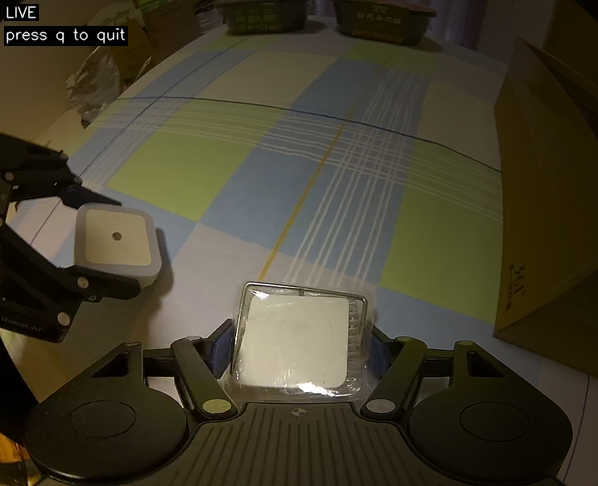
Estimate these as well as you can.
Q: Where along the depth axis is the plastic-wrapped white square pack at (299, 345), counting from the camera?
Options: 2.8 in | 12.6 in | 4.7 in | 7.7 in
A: 4.7 in
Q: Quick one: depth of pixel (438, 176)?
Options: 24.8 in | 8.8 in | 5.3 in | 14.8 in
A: 8.8 in
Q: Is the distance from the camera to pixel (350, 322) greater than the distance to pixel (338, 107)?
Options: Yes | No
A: No
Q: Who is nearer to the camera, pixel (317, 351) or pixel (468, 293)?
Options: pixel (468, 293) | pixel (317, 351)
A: pixel (317, 351)
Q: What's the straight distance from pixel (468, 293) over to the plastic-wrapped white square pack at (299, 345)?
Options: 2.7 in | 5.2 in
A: 5.2 in
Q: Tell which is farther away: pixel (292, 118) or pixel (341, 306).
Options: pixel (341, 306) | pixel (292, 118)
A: pixel (292, 118)
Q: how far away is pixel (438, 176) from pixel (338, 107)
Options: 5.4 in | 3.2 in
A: 5.4 in
